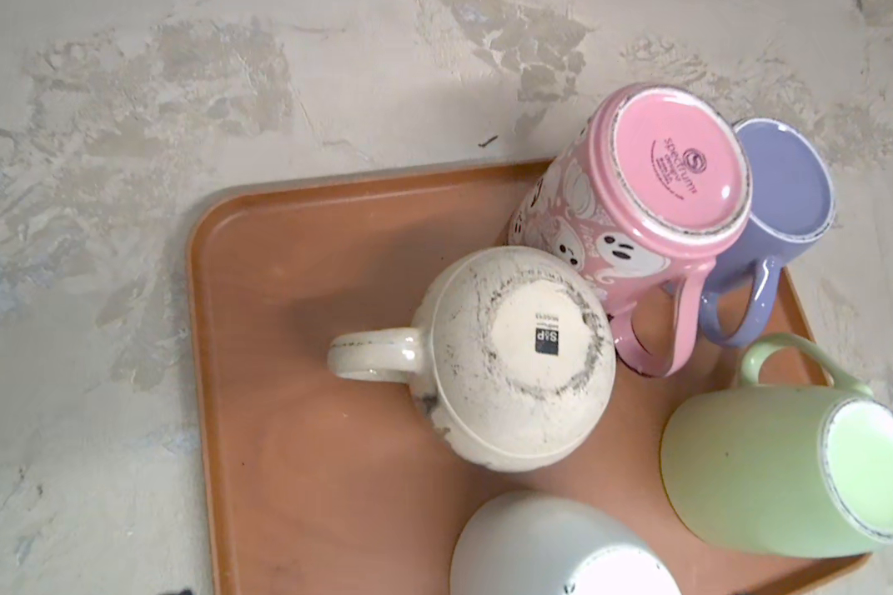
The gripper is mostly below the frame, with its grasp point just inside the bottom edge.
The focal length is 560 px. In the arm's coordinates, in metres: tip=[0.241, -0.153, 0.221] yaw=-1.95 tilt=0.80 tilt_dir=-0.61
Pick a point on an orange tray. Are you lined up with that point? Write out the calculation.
Orange tray: pixel (344, 497)
Where the gripper would land if it went straight down: (361, 489)
Gap right in the image ~ -0.008 m
Gap up in the image ~ -0.004 m
Image right, in the arm's axes = (cos(yaw), sin(yaw)) = (cos(-1.95), sin(-1.95)) = (-0.370, -0.929)
Image up, in the arm's axes = (-sin(yaw), cos(yaw)) = (0.929, -0.370)
Move = gap right * image right + gap up * image up = -0.008 * (-0.370, -0.929) + (-0.004) * (0.929, -0.370) = (-0.001, 0.009) m
Goal = tip + move = (0.241, -0.153) + (-0.001, 0.009) = (0.240, -0.144) m
Distance to move = sqrt((-0.001)**2 + 0.009**2) = 0.009 m
Lined up (within 0.02 m)? 0.009 < 0.02, so yes
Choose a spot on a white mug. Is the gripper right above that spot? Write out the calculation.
White mug: pixel (500, 359)
Where the gripper would land if it went straight down: (361, 489)
Gap right in the image ~ 0.048 m
Gap up in the image ~ 0.052 m
Image right, in the arm's axes = (cos(yaw), sin(yaw)) = (cos(-1.95), sin(-1.95)) = (-0.370, -0.929)
Image up, in the arm's axes = (-sin(yaw), cos(yaw)) = (0.929, -0.370)
Move = gap right * image right + gap up * image up = 0.048 * (-0.370, -0.929) + 0.052 * (0.929, -0.370) = (0.031, -0.064) m
Goal = tip + move = (0.241, -0.153) + (0.031, -0.064) = (0.272, -0.217) m
Distance to move = sqrt(0.031**2 + (-0.064)**2) = 0.071 m
Lined up (within 0.02 m)? 0.071 >= 0.02, so no
